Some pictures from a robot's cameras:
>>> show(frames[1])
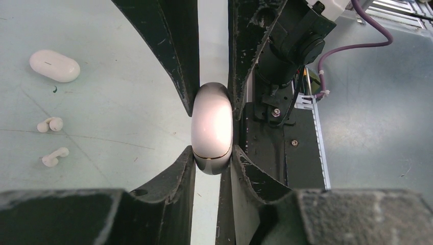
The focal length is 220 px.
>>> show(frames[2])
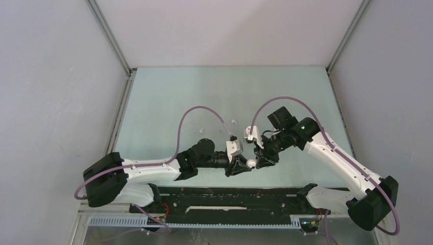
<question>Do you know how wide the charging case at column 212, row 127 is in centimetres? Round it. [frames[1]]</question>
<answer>2</answer>
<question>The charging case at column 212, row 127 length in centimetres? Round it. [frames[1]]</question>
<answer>5</answer>
